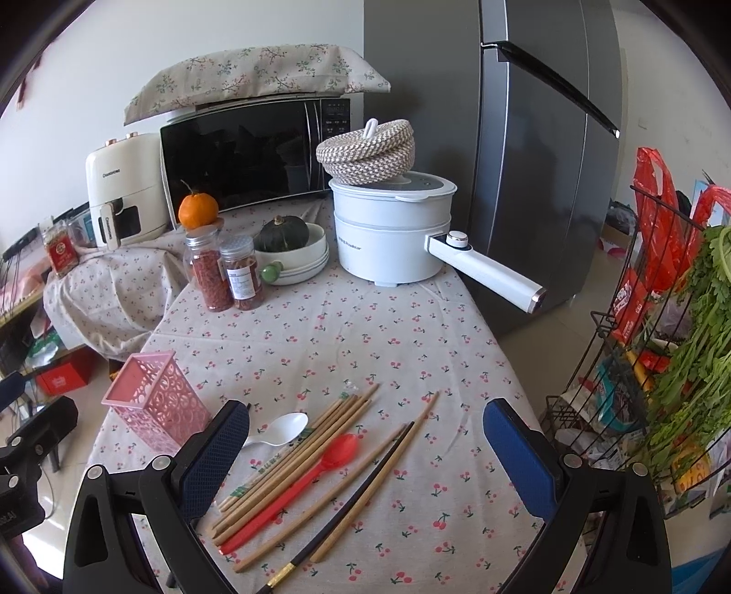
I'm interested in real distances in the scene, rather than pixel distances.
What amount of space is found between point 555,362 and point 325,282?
2.485 feet

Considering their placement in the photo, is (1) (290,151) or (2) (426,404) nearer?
(2) (426,404)

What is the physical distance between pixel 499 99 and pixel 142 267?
853mm

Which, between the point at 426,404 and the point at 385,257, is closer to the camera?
the point at 426,404

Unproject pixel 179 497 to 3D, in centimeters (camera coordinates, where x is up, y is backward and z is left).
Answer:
(-4.9, -5.4, 5.2)

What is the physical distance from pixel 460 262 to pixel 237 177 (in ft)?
1.67

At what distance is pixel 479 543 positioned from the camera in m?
0.18

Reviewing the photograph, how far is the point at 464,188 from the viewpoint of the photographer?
1.801ft

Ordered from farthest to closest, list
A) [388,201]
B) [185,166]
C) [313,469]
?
[185,166] > [388,201] > [313,469]

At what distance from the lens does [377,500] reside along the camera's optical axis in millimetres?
227

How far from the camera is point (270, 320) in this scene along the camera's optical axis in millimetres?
440

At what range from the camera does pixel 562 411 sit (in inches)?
15.08

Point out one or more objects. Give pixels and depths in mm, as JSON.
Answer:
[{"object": "red spoon", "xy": [297, 485], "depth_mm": 232}]

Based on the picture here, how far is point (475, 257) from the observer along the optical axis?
390 mm

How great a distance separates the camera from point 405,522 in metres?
0.21

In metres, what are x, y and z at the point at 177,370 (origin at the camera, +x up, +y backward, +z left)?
(-0.051, -0.239, 0.195)

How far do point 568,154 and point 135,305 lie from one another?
1.20m

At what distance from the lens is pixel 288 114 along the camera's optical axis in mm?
483
